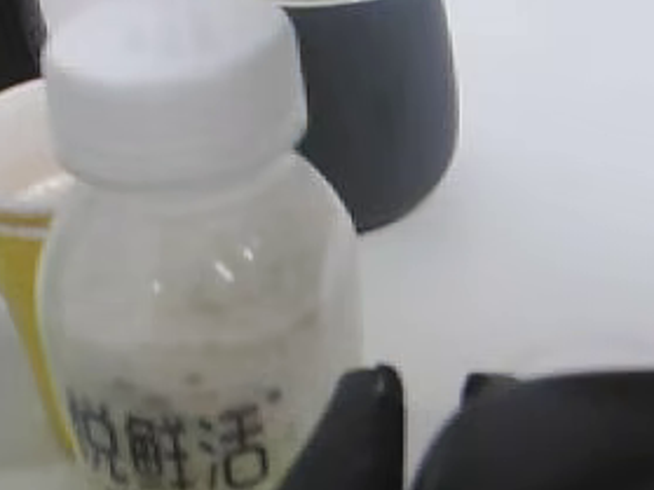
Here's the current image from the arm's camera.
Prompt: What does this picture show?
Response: A clear bottle with a white cap stands on a white surface near a yellow and white cup and a dark grey container, with black gripper fingers at the bottom edge.

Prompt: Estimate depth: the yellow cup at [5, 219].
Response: Roughly 10.4 inches

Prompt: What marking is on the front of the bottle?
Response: Dark Chinese characters

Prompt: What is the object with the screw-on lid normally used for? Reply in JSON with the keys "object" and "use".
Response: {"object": "bottle", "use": "holding drinks"}

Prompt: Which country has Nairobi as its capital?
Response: Kenya

